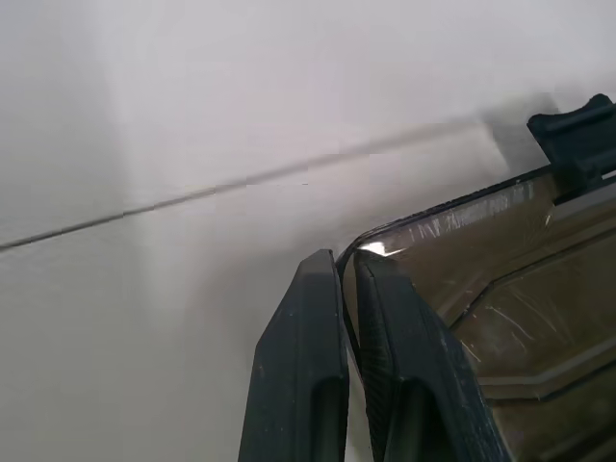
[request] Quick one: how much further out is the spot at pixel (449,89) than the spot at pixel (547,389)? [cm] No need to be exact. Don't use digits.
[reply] three centimetres
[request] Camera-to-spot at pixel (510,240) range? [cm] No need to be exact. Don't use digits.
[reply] eleven centimetres
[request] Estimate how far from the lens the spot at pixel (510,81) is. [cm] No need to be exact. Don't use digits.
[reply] fourteen centimetres
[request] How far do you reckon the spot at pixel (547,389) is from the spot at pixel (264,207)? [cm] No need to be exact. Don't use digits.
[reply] ten centimetres
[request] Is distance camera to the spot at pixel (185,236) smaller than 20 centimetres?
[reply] yep
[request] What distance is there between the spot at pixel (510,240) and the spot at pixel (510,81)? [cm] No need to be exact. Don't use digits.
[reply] seven centimetres
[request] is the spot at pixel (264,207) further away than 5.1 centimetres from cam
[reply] yep
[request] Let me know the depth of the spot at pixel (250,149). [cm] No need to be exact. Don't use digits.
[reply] twelve centimetres
